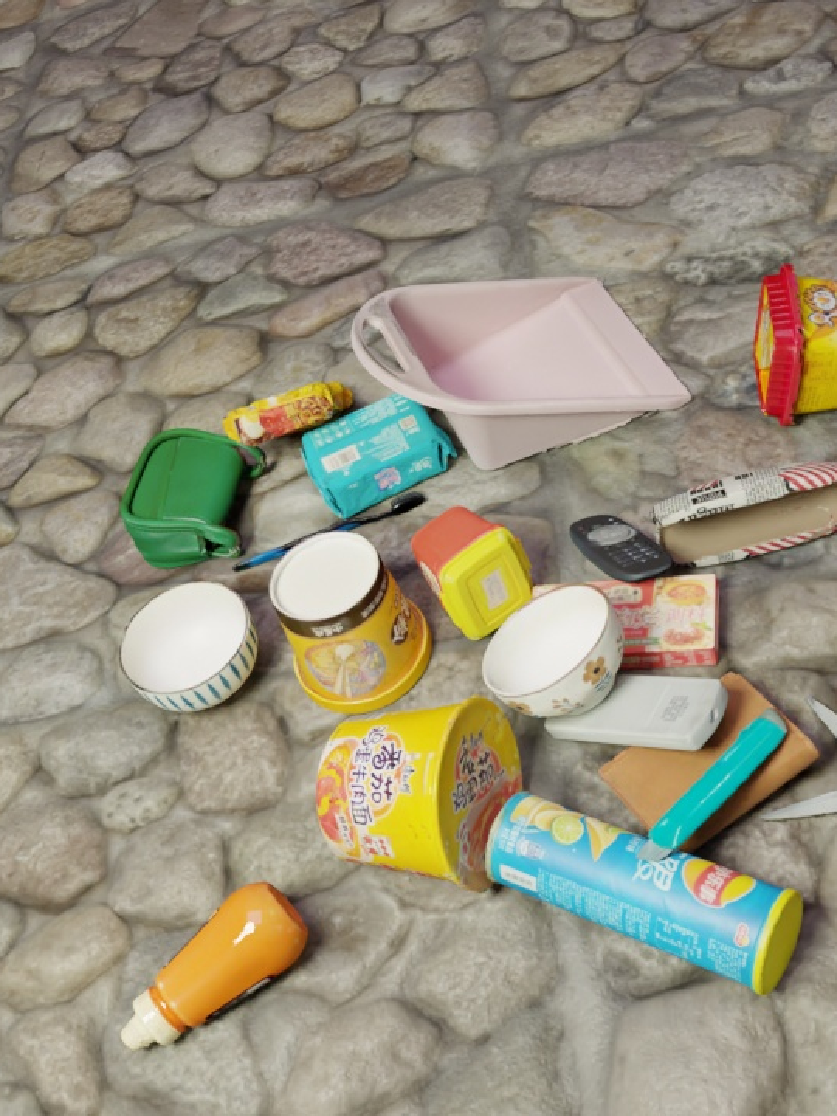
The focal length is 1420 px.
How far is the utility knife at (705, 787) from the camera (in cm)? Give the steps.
Edges: (780, 716), (646, 859)
Actual span across the view ≈ 13.6 cm
Span in pixels = √((780 - 646)² + (859 - 716)²) = 196 px
Depth = focal length × actual span / span in pixels = 1420 × 13.6 / 196 = 98.5 cm
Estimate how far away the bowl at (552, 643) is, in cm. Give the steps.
Edges: (482, 657), (622, 657)
Actual span across the view ≈ 10.7 cm
Span in pixels = 622 - 482 = 140 px
Depth = focal length × actual span / span in pixels = 1420 × 10.7 / 140 = 108.5 cm
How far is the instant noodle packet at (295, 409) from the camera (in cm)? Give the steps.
Edges: (225, 433), (352, 393)
Actual span across the view ≈ 12.8 cm
Span in pixels = √((352 - 225)² + (433 - 393)²) = 133 px
Depth = focal length × actual span / span in pixels = 1420 × 12.8 / 133 = 136.7 cm
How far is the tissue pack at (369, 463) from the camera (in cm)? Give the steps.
Edges: (317, 489), (441, 428)
Actual span across the view ≈ 13.0 cm
Span in pixels = √((441 - 317)² + (489 - 428)²) = 138 px
Depth = focal length × actual span / span in pixels = 1420 × 13.0 / 138 = 133.8 cm
